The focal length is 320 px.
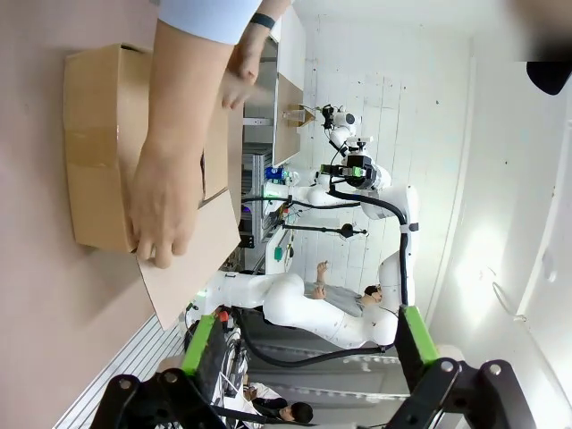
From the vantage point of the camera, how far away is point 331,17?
239.7 cm

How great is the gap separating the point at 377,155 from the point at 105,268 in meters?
2.766

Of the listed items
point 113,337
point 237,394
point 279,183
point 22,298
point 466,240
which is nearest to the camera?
point 22,298

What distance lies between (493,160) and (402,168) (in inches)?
34.98

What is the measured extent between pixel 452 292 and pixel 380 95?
200.1 cm

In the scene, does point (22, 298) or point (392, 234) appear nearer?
point (22, 298)

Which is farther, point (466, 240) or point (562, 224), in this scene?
point (466, 240)

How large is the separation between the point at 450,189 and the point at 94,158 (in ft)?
10.052

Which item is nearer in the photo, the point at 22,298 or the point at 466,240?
the point at 22,298

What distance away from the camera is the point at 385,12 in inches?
83.74

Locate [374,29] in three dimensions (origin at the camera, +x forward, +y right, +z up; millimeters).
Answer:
(2448, 729, 1797)

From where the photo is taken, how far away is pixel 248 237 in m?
2.134

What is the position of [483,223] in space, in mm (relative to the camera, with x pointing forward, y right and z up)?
(2344, 1576, 56)

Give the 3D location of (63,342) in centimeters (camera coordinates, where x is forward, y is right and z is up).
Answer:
(34.6, -31.4, -15.3)

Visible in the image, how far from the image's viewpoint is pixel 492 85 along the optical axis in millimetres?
2080

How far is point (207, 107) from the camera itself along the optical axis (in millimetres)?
285

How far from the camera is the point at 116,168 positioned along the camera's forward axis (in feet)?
1.038

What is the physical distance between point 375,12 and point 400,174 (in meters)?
1.486

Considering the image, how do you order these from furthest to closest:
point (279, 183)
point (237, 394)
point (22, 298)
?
point (279, 183), point (237, 394), point (22, 298)

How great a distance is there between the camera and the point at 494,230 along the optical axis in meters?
2.155

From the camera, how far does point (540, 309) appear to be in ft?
4.887

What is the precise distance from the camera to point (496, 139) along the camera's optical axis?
210.8 cm

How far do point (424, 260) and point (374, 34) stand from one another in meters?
2.261
